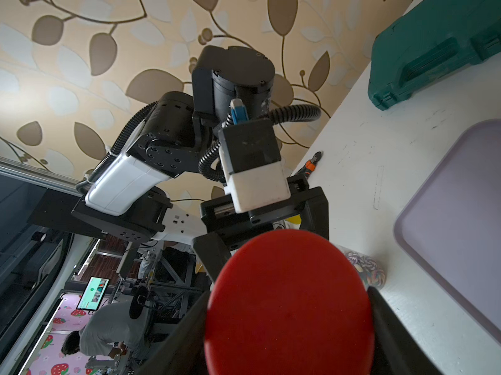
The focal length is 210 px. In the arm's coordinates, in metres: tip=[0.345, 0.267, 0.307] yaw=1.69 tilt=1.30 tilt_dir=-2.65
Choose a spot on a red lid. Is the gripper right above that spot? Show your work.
Red lid: at (290, 318)
Going straight down, the gripper lands at: (283, 303)
Offset right in the picture ~ 0.009 m
Offset up in the picture ~ -0.007 m
Picture right, in the arm's axes = (cos(yaw), sin(yaw)) = (cos(1.69), sin(1.69)) = (-0.119, 0.993)
Picture up, in the arm's axes = (-sin(yaw), cos(yaw)) = (-0.993, -0.119)
Move = offset right * picture right + offset up * picture up = 0.009 * (-0.119, 0.993) + (-0.007) * (-0.993, -0.119) = (0.006, 0.010) m
New position = tip + move = (0.345, 0.267) + (0.006, 0.010) = (0.351, 0.277) m
Distance to move = sqrt(0.006**2 + 0.010**2) = 0.012 m
Lined up (within 0.02 m)? 0.012 < 0.02, so yes
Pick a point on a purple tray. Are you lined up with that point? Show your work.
Purple tray: at (494, 184)
Going straight down, the gripper lands at: (283, 303)
Offset right in the picture ~ 0.076 m
Offset up in the picture ~ 0.154 m
Picture right, in the arm's axes = (cos(yaw), sin(yaw)) = (cos(1.69), sin(1.69)) = (-0.119, 0.993)
Picture up, in the arm's axes = (-sin(yaw), cos(yaw)) = (-0.993, -0.119)
Move = offset right * picture right + offset up * picture up = 0.076 * (-0.119, 0.993) + 0.154 * (-0.993, -0.119) = (-0.162, 0.057) m
New position = tip + move = (0.345, 0.267) + (-0.162, 0.057) = (0.183, 0.324) m
Distance to move = sqrt((-0.162)**2 + 0.057**2) = 0.172 m
Lined up (within 0.02 m)? 0.172 >= 0.02, so no
